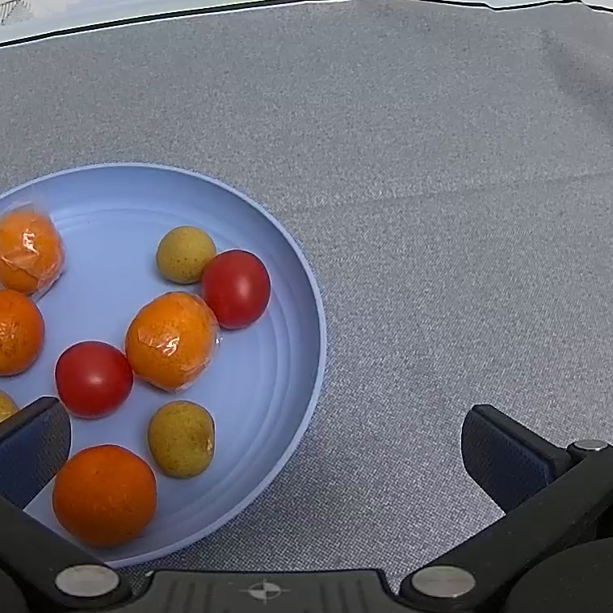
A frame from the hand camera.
<question>For a robot that picked up the small round yellow speckled fruit at pixel [180, 431], which way would it carry it to reach the orange at pixel [0, 326], left or right in the frame?</question>
<answer>left</answer>
<question>Can you confirm whether the small round yellow speckled fruit at pixel [180, 431] is narrower than 6 centimeters? Answer yes or no.</question>
<answer>yes</answer>
<question>Compared with the orange at pixel [0, 326], is the small round yellow speckled fruit at pixel [180, 431] down or up in the picture?</question>
<answer>down</answer>
